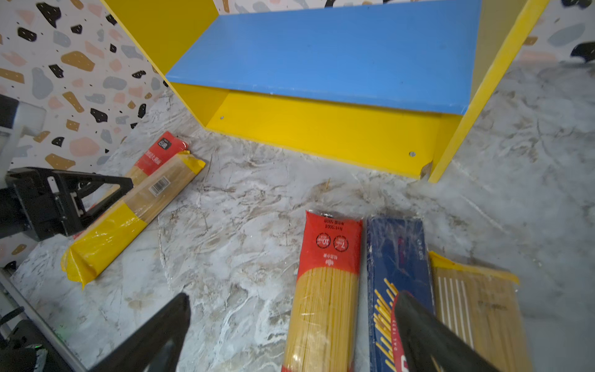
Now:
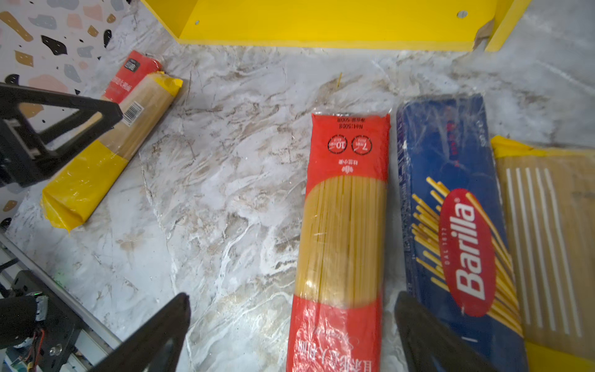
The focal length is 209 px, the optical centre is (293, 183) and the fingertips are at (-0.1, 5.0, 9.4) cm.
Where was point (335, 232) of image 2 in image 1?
[318, 314]
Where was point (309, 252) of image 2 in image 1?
[297, 329]
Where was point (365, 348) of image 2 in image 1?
out of view
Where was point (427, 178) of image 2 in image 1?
[384, 279]
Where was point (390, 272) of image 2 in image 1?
[359, 351]
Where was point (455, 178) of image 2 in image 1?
[402, 281]
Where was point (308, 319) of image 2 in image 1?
out of view
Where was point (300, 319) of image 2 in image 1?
out of view
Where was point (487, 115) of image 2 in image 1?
[426, 234]
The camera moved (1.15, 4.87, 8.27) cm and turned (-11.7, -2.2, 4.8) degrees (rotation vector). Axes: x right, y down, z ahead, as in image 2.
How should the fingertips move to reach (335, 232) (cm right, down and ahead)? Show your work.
In image 1: (318, 314)
Lens distortion: small, but non-square pixels can throw off triangulation
Estimated depth ≈ 19.7 cm
Right of the camera ≈ 4.0 cm
Down from the camera ≈ 4.3 cm
From the fingertips = (right, down, depth) − fingertips = (4.0, 4.3, 19.7) − (-0.1, 5.0, 9.4) = (4.1, -0.7, 10.3) cm
Would closing now pinch that exact spot? no
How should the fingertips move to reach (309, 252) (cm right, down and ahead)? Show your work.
In image 1: (297, 329)
Lens distortion: small, but non-square pixels can throw off triangulation
Estimated depth ≈ 20.2 cm
Right of the camera ≈ 1.6 cm
Down from the camera ≈ 6.2 cm
From the fingertips = (right, down, depth) − fingertips = (1.6, 6.2, 20.2) − (-0.1, 5.0, 9.4) = (1.7, 1.2, 10.8) cm
Would closing now pinch that exact spot? no
